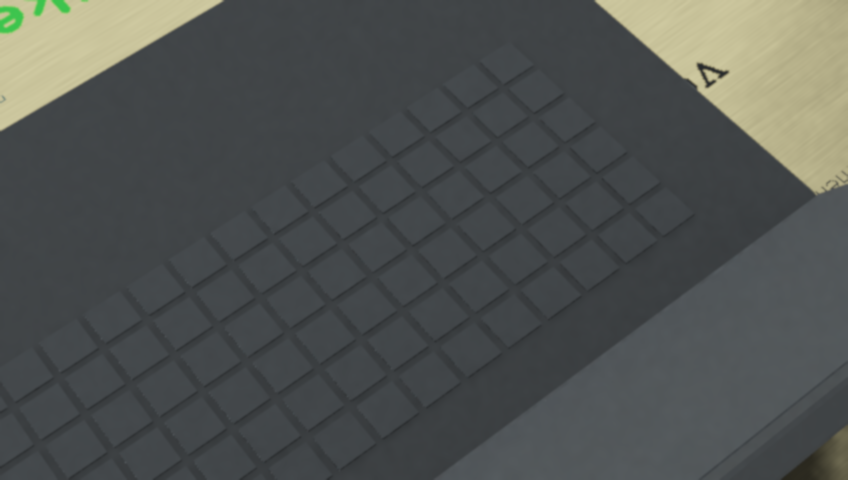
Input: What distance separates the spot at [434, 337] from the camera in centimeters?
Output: 53.2 cm
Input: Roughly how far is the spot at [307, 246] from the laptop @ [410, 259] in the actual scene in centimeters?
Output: 4.0 cm
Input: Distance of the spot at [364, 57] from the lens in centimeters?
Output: 60.5 cm
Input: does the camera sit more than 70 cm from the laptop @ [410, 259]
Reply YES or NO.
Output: NO
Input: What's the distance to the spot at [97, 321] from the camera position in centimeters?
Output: 54.1 cm
